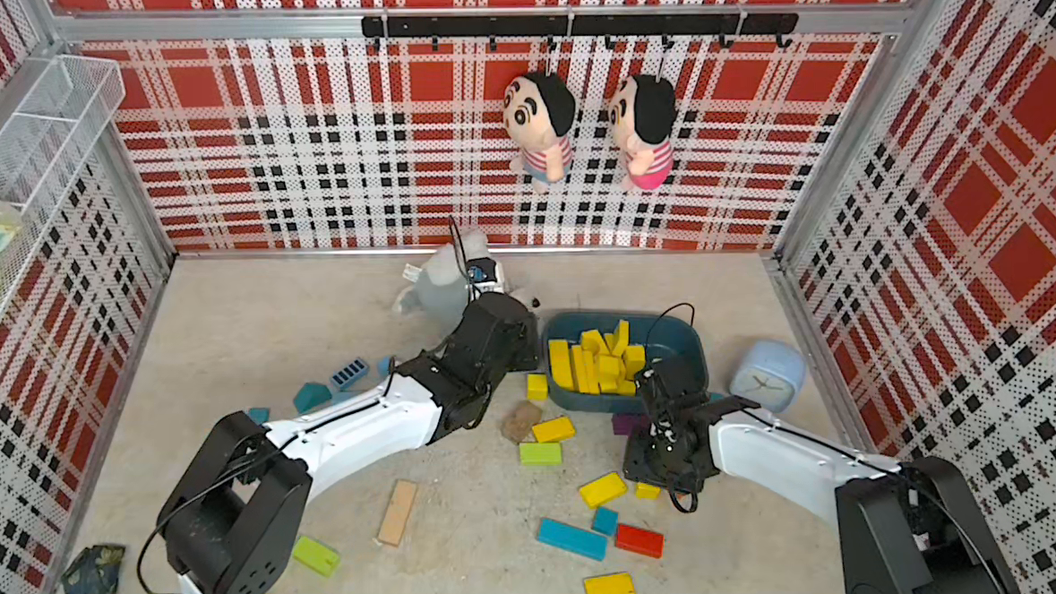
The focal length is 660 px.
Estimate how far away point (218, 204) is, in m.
1.200
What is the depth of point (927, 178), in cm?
91.8
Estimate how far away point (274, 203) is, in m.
1.204
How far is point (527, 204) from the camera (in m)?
1.227
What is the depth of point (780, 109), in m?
1.050
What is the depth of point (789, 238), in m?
1.229
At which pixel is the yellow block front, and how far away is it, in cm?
(612, 588), 84.6 cm
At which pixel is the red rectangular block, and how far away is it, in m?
(648, 545), 0.886 m
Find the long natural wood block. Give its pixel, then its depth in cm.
(392, 531), 89.2 cm
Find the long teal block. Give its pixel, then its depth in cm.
(562, 536), 89.2 cm
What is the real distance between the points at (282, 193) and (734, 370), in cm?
82.0
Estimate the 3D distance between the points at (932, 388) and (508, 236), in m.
0.716
